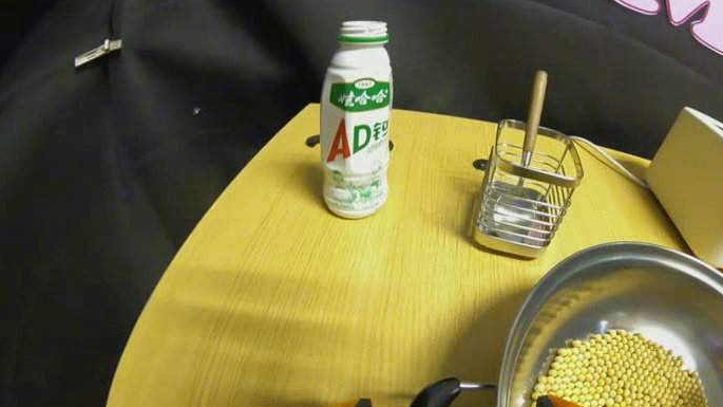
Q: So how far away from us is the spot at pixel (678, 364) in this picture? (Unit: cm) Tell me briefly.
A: The spot at pixel (678, 364) sits 15.3 cm from the camera.
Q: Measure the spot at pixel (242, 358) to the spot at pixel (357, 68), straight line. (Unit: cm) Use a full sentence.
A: The spot at pixel (242, 358) and the spot at pixel (357, 68) are 24.2 cm apart.
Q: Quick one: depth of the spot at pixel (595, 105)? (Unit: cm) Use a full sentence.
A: From the lens, the spot at pixel (595, 105) is about 54.2 cm away.
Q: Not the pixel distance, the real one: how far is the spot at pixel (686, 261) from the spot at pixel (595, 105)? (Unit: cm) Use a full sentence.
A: Measured point to point, the spot at pixel (686, 261) and the spot at pixel (595, 105) are 50.9 cm apart.
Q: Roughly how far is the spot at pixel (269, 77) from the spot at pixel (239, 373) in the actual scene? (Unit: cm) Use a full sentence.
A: The actual distance between the spot at pixel (269, 77) and the spot at pixel (239, 373) is close to 54.3 cm.
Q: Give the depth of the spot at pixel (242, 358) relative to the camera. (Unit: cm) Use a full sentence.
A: The spot at pixel (242, 358) lies at roughly 20.3 cm from the camera.
